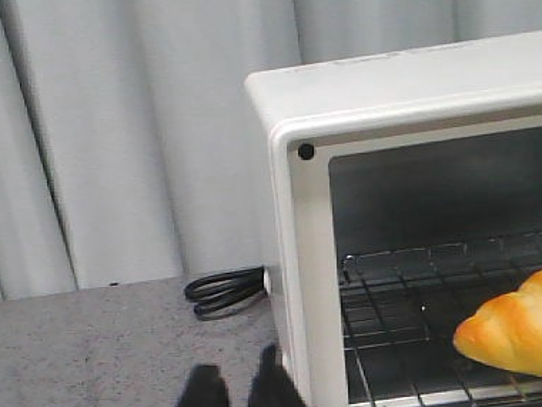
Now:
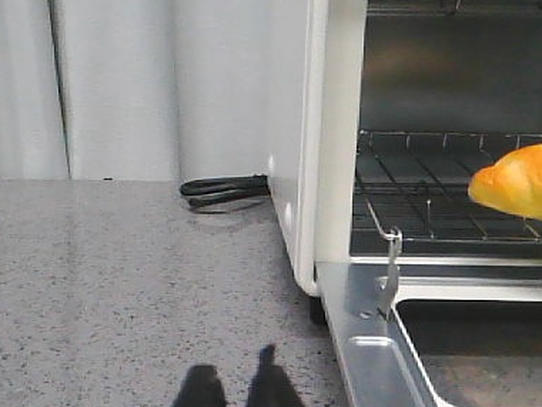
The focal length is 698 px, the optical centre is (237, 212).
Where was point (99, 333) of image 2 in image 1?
out of view
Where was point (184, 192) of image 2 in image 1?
[189, 295]
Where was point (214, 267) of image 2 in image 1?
hidden
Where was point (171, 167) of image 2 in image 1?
[174, 261]
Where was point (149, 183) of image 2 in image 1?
[154, 283]
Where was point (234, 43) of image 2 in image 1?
[217, 137]
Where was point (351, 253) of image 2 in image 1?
[350, 402]
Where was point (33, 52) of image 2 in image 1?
[24, 177]
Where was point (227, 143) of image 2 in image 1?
[224, 231]
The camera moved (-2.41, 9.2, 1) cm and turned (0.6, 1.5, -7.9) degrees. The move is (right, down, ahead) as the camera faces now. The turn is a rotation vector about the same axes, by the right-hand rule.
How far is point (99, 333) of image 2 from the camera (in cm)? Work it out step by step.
In image 1: out of view, so can't triangulate
Estimated depth ~ 38.1 cm
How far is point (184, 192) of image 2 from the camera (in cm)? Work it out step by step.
In image 1: (189, 295)
Lens distortion: small
With the camera's turn undone = (189, 295) rotated by (-0.6, -1.5, 7.9) degrees = (159, 294)
Parallax in y = 294 - 192 = 102 px
Pixels from centre = 294 - 212 = 82 px
Depth = (focal length * move down - pixels from centre * move ahead) / parallax = (698 * 9.2 - 82 * 1) / 102 = (6421.6 - 82) / 102 = 6339.6 / 102 = 62.2 cm
